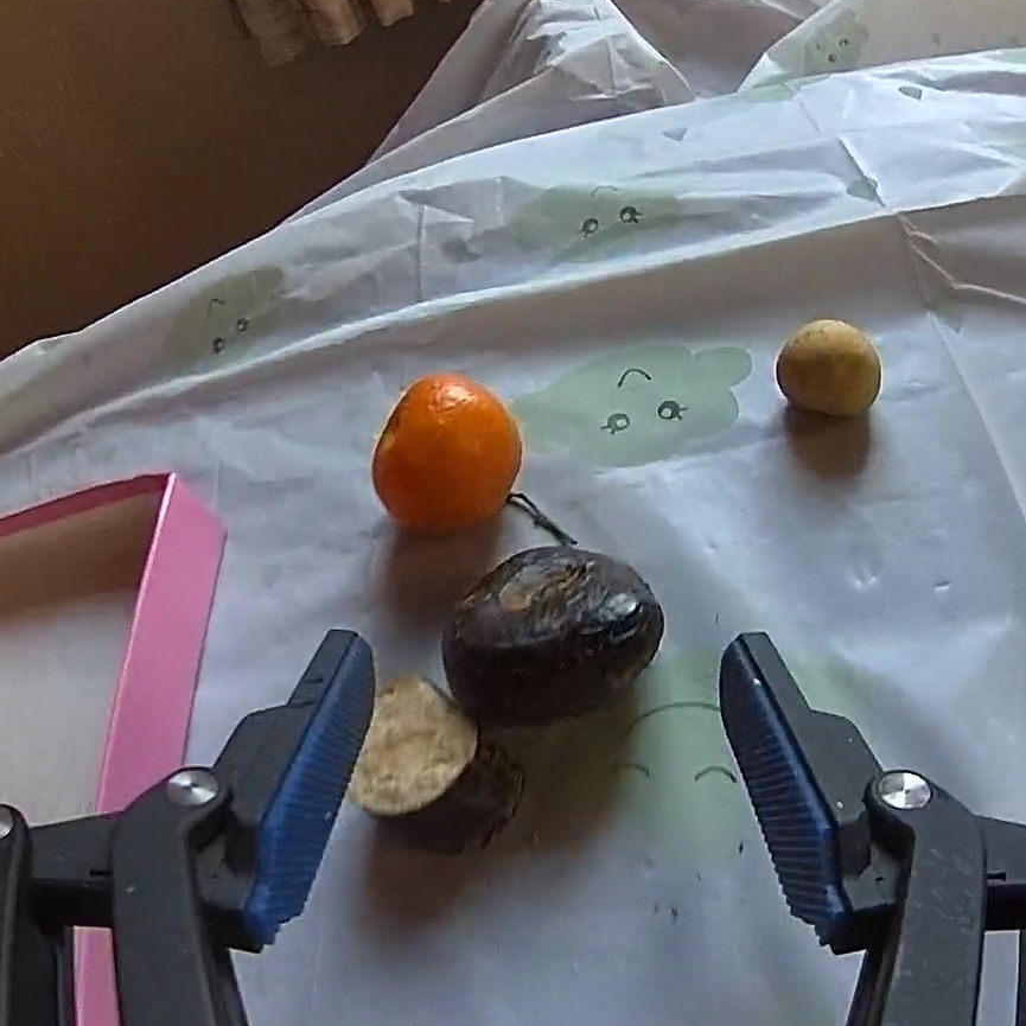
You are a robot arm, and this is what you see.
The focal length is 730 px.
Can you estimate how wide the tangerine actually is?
3.6 cm
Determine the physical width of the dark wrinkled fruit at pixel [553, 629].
4.2 cm
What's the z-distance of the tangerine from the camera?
17.4 cm
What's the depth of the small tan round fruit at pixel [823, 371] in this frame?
16.8 cm
